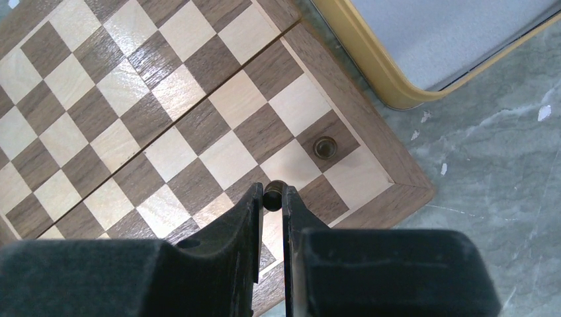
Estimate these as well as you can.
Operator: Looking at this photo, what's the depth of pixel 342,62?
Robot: 0.21 m.
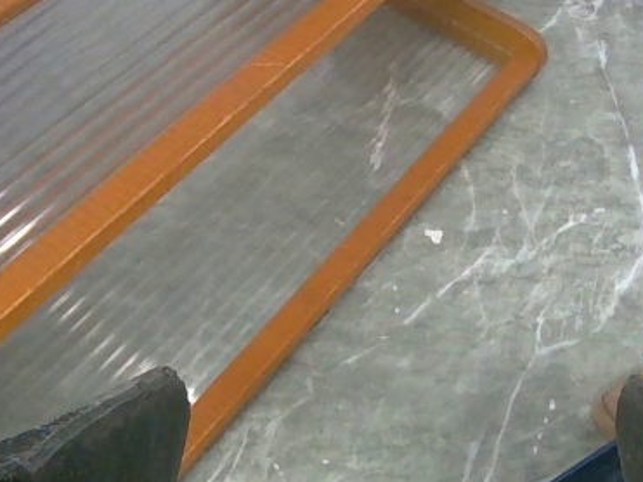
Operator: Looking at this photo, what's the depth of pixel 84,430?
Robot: 0.11 m.
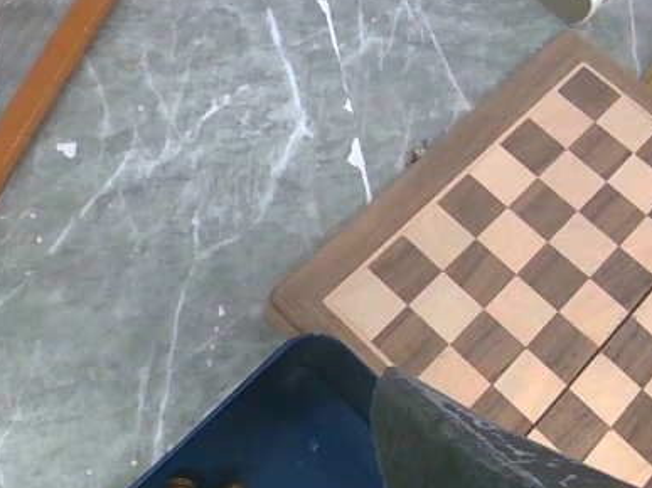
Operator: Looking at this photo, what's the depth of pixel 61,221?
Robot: 0.40 m.
